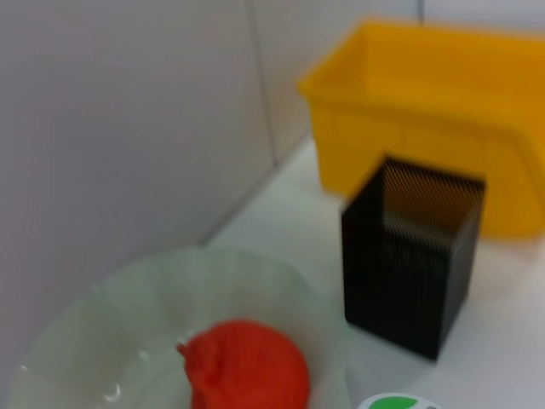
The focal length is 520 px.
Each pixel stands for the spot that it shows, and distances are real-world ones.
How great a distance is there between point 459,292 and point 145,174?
0.813 ft

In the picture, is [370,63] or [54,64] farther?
[370,63]

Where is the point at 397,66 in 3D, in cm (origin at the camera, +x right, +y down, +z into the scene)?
(13.1, -14.2, 52.4)

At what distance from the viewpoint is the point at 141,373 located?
383 mm

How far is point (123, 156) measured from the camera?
15.05 inches

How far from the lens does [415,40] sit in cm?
49.9

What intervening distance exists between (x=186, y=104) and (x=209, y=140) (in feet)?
0.157

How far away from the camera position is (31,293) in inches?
13.77

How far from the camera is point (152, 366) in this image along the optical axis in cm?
38.6

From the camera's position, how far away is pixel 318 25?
22.25 inches

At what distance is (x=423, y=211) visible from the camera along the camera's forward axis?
1.222 feet

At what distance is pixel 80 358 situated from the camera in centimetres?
36.2

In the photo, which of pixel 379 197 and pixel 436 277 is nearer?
pixel 436 277

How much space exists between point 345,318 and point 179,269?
133mm

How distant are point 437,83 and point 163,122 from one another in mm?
276

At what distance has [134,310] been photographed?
0.389 meters

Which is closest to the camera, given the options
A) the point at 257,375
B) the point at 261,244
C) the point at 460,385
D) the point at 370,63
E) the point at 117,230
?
the point at 257,375

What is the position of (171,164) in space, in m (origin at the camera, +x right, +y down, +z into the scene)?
(-0.079, -0.035, 0.428)

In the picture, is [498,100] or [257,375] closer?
[257,375]

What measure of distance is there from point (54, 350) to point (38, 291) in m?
0.041

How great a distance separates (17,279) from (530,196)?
37.5cm

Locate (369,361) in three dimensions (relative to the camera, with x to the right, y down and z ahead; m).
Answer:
(0.073, 0.110, 0.371)

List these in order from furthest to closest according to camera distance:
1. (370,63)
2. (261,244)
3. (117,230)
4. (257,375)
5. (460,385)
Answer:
(370,63) > (261,244) > (117,230) > (460,385) > (257,375)
